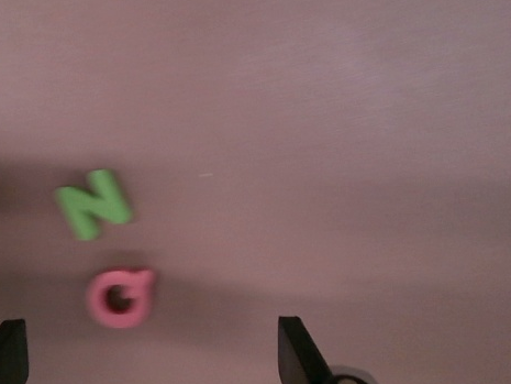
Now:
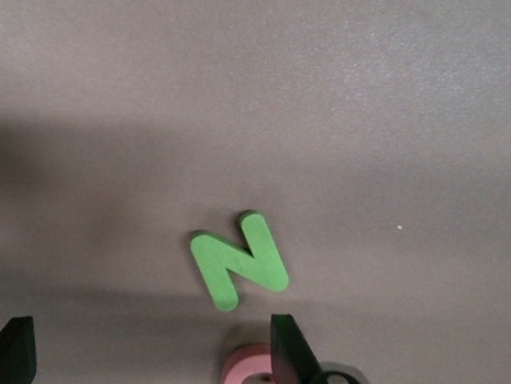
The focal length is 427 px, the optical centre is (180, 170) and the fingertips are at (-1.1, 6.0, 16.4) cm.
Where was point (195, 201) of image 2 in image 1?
[60, 164]
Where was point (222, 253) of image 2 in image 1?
[80, 198]
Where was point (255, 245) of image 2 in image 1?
[102, 191]
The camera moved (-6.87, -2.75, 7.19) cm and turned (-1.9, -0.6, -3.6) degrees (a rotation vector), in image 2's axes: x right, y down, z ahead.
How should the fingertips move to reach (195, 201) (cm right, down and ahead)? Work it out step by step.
In image 1: (60, 164)
Lens distortion: small
Corrected for the turn = (60, 164) rotated by (1.9, 0.6, 3.6) degrees = (66, 142)
Parallax in x = 66 - 195 = -129 px
Pixels from centre = 66 - 180 = -114 px
Depth = (focal length * move right - pixels from centre * move ahead) / parallax = (427 * (-6.87) - (-114) * 7.19) / (-129) = (-2933.49 - (-819.66)) / (-129) = -2113.83 / (-129) = 16.4 cm
Right of the camera = (x - centre x) * depth / focal length = (195 - 180) * 16.4 / 427 = 0.6 cm
Down from the camera = (y - centre y) * depth / focal length = (201 - 170) * 16.4 / 427 = 1.2 cm
Offset = (right, down, depth) - fingertips = (0.6, 1.2, 16.4) - (-1.1, 6.0, 16.4) = (1.7, -4.8, 0.0) cm
If I closed now, would that point be between the fingertips? no
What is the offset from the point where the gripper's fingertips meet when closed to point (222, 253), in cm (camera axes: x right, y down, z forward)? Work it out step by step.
In image 1: (80, 198)
Lens distortion: small
Corrected for the turn = (80, 198) rotated by (1.9, 0.6, 3.6) degrees = (84, 178)
Parallax in x = 84 - 222 = -138 px
Pixels from centre = 84 - 180 = -96 px
Depth = (focal length * move right - pixels from centre * move ahead) / parallax = (427 * (-6.87) - (-96) * 7.19) / (-138) = (-2933.49 - (-690.24)) / (-138) = -2243.25 / (-138) = 16.3 cm
Right of the camera = (x - centre x) * depth / focal length = (222 - 180) * 16.3 / 427 = 1.6 cm
Down from the camera = (y - centre y) * depth / focal length = (253 - 170) * 16.3 / 427 = 3.2 cm
Offset = (right, down, depth) - fingertips = (1.6, 3.2, 16.3) - (-1.1, 6.0, 16.4) = (2.7, -2.8, -0.1) cm
If I closed now, would that point be between the fingertips? no
